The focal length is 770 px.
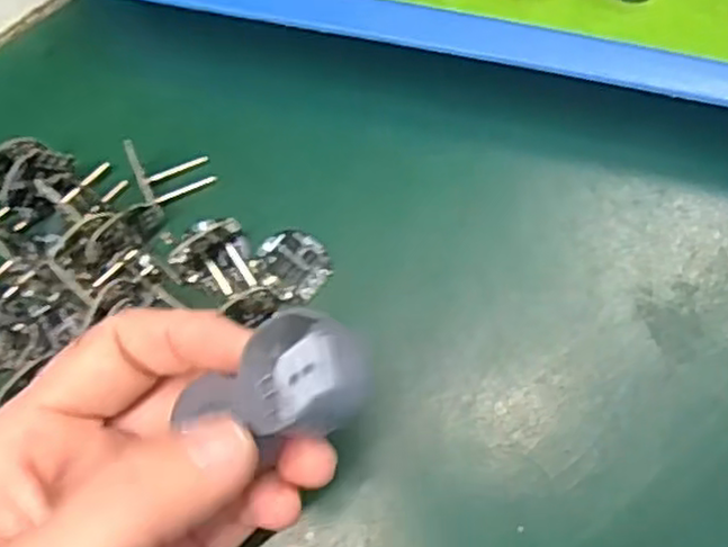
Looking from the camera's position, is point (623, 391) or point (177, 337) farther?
point (623, 391)

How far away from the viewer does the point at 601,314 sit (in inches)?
9.61

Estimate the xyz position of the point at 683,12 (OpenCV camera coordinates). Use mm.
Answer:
(113, -91, 270)

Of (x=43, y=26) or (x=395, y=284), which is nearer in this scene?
(x=395, y=284)

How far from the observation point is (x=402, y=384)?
240mm

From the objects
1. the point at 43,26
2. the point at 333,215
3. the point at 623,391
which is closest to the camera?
the point at 623,391

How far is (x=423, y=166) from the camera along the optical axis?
262 millimetres

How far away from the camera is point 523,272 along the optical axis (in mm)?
249

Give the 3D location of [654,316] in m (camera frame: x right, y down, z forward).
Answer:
(0.095, 0.014, 0.243)

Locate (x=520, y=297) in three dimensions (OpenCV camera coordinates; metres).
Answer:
(0.051, 0.008, 0.248)

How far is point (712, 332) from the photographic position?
23.9 centimetres

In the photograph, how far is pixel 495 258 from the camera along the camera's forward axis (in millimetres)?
251

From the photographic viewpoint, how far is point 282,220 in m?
0.262

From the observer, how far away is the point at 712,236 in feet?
0.809

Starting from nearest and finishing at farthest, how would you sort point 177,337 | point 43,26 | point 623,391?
1. point 177,337
2. point 623,391
3. point 43,26

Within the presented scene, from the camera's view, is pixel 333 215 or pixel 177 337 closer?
pixel 177 337

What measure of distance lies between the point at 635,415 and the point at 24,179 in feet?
0.668

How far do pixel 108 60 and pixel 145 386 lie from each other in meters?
0.142

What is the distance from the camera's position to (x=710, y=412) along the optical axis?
0.765ft

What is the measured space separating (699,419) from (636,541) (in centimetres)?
4.4

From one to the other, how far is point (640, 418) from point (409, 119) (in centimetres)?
12.5

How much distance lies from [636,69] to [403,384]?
12.2 cm

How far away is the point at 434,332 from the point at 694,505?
0.097 metres
